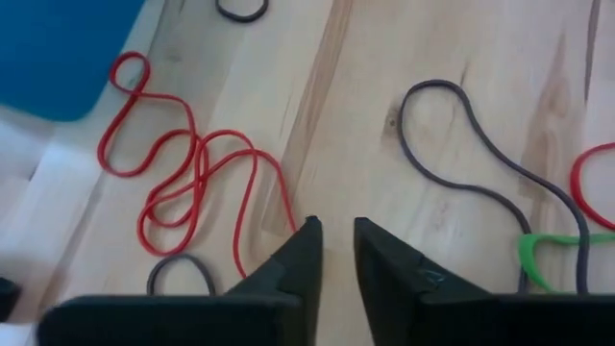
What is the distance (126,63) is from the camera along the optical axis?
178 millimetres

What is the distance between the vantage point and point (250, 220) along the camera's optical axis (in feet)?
0.487

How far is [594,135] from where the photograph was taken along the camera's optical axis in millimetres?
140

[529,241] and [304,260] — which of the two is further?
[529,241]

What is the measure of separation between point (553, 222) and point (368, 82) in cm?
10.4

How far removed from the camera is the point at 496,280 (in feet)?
0.427

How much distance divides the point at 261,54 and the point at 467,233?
0.448ft

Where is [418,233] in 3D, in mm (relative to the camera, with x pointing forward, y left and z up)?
(138, -48, -25)

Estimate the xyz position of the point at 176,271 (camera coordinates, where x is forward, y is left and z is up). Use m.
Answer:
(0.147, 0.063, -0.045)

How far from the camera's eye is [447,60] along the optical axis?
0.513 ft

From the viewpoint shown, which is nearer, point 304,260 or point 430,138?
point 304,260

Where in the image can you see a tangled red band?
(183, 183)

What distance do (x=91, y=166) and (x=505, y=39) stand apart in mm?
225

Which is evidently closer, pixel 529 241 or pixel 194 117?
pixel 529 241

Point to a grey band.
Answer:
[480,163]

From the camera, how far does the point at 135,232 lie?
15.4cm

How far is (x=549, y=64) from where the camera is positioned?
0.491 ft

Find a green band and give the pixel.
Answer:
[553,252]

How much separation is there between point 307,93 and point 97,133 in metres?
0.117

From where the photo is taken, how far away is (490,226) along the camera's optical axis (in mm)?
136
